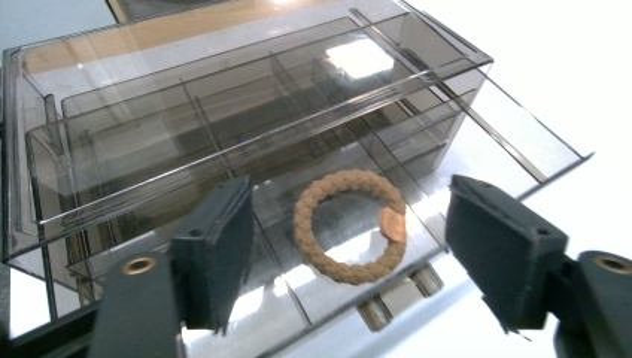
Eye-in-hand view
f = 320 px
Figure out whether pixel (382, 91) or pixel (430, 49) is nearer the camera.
Of pixel (430, 49) and pixel (382, 91), the camera is closer to pixel (382, 91).
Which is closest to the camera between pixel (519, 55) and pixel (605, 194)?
Of pixel (519, 55) and pixel (605, 194), the lower depth value goes to pixel (605, 194).
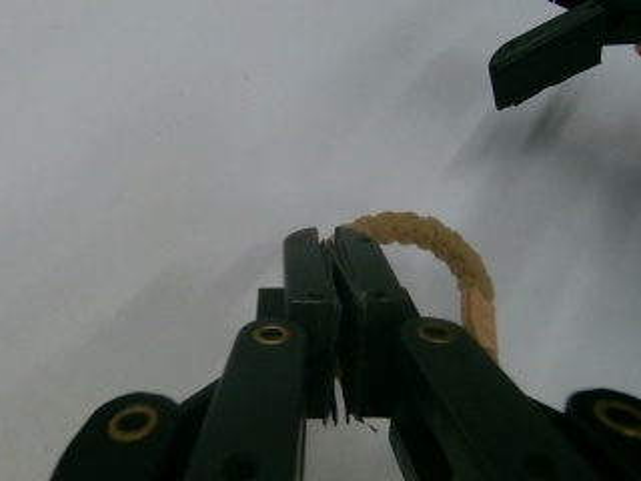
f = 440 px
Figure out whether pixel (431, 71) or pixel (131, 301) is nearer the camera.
Of pixel (131, 301) and pixel (431, 71), the camera is closer to pixel (131, 301).
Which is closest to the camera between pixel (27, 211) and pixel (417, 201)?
Of pixel (27, 211) and pixel (417, 201), the lower depth value goes to pixel (27, 211).
